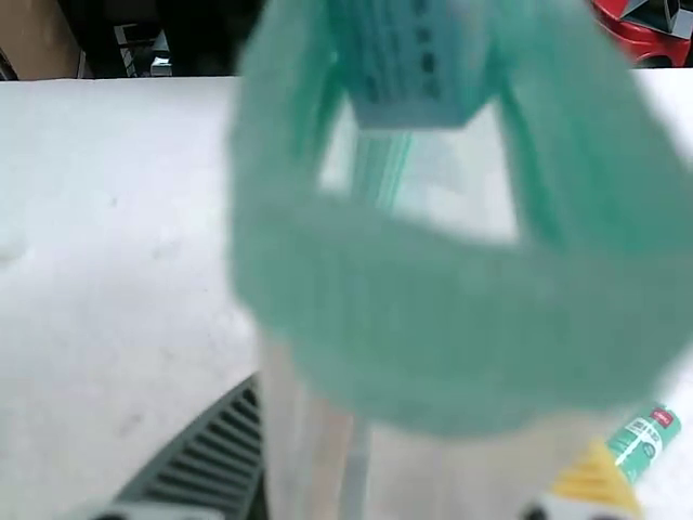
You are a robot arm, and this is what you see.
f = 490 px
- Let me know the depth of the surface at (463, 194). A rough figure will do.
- 41 centimetres
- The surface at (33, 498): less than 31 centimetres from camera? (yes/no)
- yes
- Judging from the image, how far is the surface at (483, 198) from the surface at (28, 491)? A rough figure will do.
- 35 centimetres
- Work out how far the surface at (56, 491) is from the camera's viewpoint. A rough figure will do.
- 22 centimetres
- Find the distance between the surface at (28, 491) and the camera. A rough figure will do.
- 22 centimetres
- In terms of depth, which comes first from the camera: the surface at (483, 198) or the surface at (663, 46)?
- the surface at (483, 198)
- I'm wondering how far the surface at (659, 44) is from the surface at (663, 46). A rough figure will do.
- 1 centimetre
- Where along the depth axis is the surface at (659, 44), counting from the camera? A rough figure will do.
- 130 centimetres
